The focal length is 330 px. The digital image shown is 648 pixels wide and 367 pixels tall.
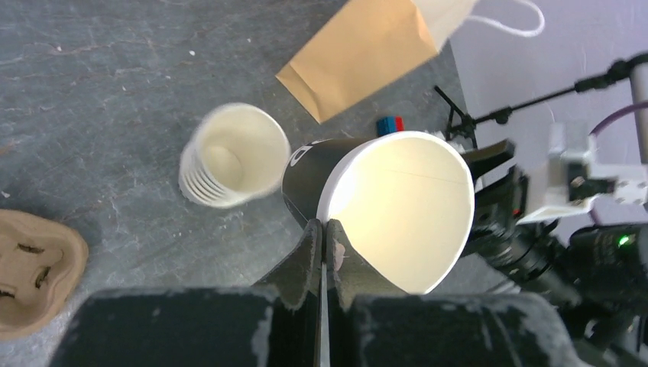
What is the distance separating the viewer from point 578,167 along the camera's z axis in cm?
21.9

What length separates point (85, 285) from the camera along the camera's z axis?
0.386 meters

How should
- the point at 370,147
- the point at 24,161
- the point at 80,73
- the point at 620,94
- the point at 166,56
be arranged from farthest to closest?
the point at 620,94 → the point at 166,56 → the point at 80,73 → the point at 24,161 → the point at 370,147

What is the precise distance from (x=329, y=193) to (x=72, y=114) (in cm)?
42.3

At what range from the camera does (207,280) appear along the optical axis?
0.456 meters

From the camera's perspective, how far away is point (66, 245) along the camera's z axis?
0.329 metres

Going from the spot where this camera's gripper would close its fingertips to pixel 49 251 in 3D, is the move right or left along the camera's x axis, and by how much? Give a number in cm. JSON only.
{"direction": "left", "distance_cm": 29.3}

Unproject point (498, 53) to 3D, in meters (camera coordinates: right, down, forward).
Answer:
(0.402, -0.310, 0.778)

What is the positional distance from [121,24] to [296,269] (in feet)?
1.679

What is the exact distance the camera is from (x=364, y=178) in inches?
9.04

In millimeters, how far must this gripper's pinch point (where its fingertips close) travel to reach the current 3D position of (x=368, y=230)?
72

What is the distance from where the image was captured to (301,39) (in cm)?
59.6

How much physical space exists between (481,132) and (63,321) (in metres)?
0.884

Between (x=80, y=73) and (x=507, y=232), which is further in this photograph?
(x=80, y=73)

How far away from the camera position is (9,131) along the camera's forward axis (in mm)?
371

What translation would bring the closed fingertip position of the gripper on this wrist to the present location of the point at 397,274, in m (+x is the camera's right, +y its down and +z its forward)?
(0.040, 0.032, 0.035)

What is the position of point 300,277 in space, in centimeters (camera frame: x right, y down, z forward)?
(-0.7, 2.3, 8.2)

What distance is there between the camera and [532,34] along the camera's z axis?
0.714 meters

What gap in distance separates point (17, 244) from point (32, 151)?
11.4cm

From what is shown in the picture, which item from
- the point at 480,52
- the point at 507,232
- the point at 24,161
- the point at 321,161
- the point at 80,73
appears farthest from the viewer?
the point at 480,52

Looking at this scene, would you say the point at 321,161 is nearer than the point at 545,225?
Yes

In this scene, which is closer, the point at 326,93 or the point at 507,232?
the point at 507,232

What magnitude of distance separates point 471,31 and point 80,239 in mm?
897

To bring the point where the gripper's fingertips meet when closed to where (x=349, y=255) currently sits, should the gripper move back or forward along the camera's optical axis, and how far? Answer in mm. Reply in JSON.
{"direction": "back", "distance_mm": 51}

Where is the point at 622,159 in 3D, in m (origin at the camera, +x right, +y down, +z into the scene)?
(0.561, -0.048, 0.625)

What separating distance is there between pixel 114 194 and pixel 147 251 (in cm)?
8.2

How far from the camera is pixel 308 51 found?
472 mm
